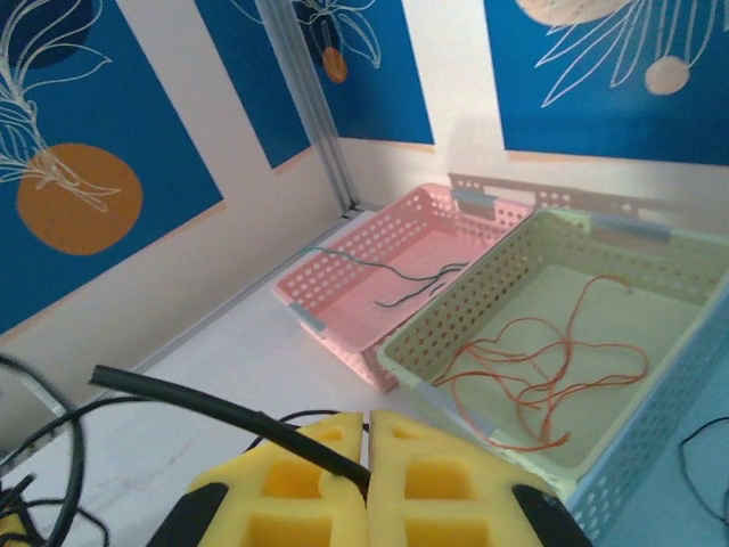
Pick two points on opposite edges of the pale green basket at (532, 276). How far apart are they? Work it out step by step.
Physical size ≈ 23.0 cm
Opposite edges: (482, 259), (685, 407)
Size in the image = √((685 - 482)² + (407 - 259)²) = 251 px
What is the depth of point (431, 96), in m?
0.640
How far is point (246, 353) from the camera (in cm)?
63.2
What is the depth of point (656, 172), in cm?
47.5
